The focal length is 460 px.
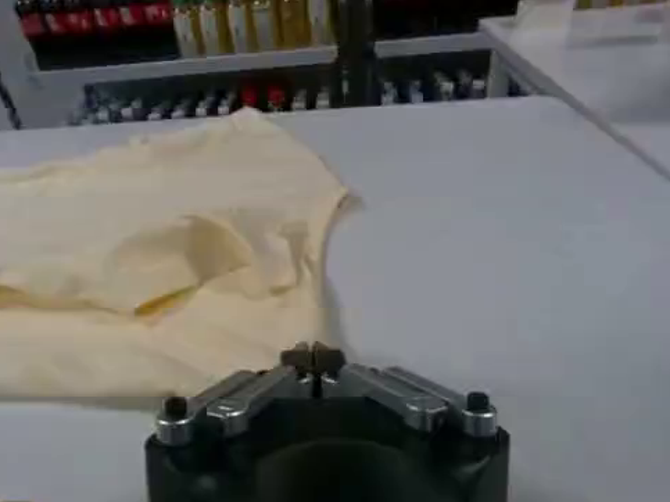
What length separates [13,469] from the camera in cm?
19.0

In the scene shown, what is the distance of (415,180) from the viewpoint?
0.41 meters

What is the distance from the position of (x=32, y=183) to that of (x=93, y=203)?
101 millimetres

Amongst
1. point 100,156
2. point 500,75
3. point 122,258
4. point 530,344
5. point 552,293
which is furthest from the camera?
point 500,75

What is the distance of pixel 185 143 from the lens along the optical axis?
495mm

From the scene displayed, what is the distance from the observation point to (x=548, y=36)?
870mm

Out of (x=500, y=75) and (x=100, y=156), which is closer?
(x=100, y=156)

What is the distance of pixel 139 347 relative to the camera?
0.25m

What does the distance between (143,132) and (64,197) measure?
170 mm

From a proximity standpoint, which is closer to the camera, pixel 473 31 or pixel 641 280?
pixel 641 280

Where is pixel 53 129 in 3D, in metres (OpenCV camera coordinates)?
(-0.377, -0.162, 0.587)

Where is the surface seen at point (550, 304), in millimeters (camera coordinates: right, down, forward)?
(122, 31, 270)

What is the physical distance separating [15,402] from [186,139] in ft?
1.13

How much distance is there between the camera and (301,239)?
1.090 ft

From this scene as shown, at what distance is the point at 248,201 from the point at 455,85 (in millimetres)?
1102

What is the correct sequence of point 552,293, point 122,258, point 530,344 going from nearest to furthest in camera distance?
point 530,344, point 552,293, point 122,258

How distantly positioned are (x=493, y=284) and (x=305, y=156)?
0.784 feet

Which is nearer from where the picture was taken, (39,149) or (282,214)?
(282,214)

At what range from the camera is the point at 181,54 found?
124.5cm

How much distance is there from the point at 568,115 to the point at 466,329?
0.37 metres

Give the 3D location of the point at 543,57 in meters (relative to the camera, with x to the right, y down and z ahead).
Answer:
(0.323, -0.301, 0.743)

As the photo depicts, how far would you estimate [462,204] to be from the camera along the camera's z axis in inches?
14.50

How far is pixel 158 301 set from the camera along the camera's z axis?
28.3cm
